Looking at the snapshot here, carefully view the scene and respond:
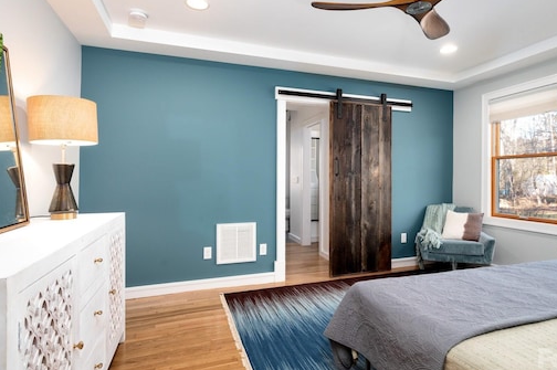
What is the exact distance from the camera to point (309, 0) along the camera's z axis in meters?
2.29

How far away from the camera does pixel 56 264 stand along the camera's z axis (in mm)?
1170

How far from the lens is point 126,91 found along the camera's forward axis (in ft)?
9.93

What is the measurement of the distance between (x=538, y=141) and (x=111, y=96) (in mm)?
4495

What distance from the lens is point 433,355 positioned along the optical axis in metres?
1.10

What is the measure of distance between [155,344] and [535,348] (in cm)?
217

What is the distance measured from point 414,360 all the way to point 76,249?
4.79 ft

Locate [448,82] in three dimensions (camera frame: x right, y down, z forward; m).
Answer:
(2.18, -1.32, 3.76)

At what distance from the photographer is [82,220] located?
6.16ft

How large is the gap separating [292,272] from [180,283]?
4.30ft

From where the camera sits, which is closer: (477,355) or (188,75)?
(477,355)

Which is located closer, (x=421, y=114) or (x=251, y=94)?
(x=251, y=94)

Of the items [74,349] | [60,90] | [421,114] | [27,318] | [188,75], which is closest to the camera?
[27,318]

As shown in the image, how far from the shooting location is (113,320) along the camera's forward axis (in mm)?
1988

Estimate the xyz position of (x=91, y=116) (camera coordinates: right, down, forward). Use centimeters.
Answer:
(-112, -42, 193)

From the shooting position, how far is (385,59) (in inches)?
132

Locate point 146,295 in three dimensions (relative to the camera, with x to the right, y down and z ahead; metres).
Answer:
(-1.26, 1.06, 3.09)

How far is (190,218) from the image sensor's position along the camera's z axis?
126 inches

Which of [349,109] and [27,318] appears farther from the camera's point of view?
[349,109]

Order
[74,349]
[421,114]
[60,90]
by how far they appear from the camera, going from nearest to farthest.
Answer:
1. [74,349]
2. [60,90]
3. [421,114]

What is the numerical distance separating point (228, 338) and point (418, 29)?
9.77 ft

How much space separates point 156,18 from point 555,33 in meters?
3.57

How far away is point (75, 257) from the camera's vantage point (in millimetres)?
1365
